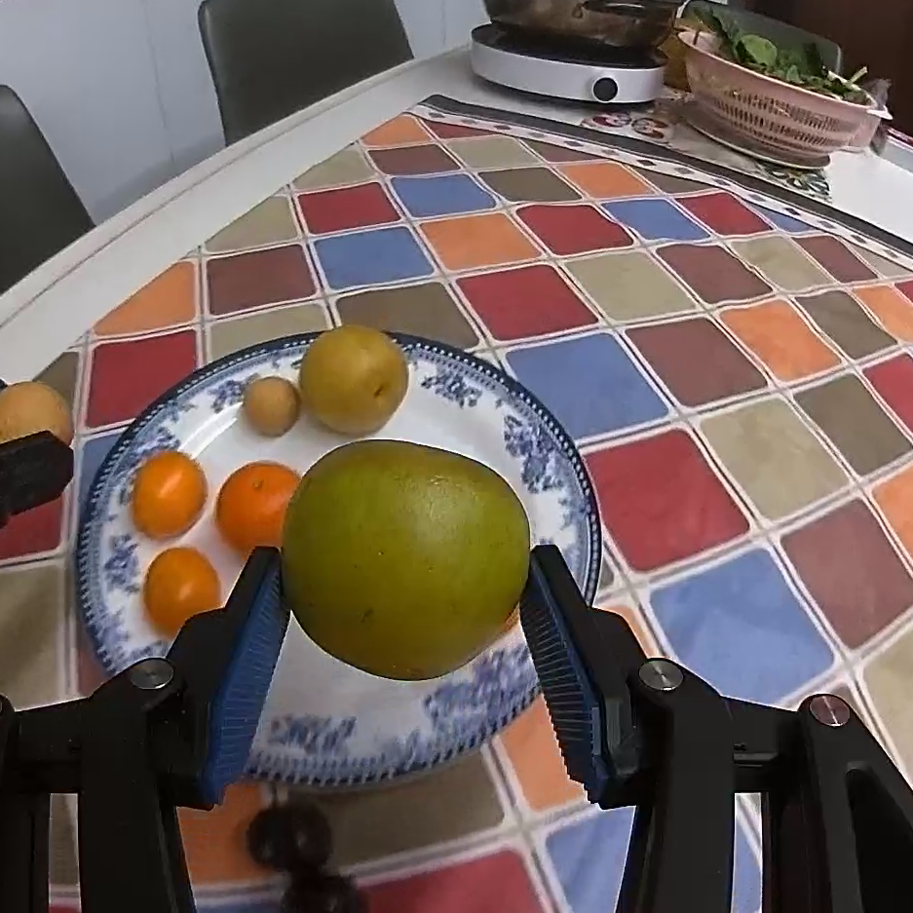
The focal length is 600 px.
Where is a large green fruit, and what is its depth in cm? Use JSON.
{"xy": [403, 544], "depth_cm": 9.7}
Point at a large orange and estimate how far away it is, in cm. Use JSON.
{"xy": [251, 500], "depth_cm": 22.0}
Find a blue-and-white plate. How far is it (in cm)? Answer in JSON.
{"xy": [333, 724], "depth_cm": 18.2}
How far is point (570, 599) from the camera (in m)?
0.10
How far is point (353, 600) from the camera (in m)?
0.10
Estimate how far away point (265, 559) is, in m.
0.11
